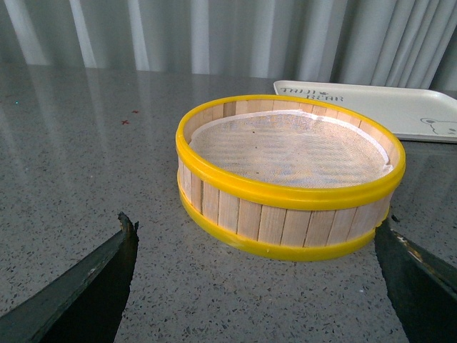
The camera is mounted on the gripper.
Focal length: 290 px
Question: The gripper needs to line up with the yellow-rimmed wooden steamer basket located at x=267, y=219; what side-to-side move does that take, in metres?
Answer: The lateral offset of the yellow-rimmed wooden steamer basket located at x=267, y=219 from the gripper fingertips is 0.020 m to the right.

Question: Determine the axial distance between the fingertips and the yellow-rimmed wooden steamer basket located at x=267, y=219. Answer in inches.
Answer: The forward offset of the yellow-rimmed wooden steamer basket located at x=267, y=219 from the gripper's fingertips along the gripper's pointing direction is 3.5 in.

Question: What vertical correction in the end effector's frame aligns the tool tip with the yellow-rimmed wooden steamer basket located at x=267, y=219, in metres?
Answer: The up/down offset of the yellow-rimmed wooden steamer basket located at x=267, y=219 from the tool axis, in the gripper frame, is 0.064 m down.

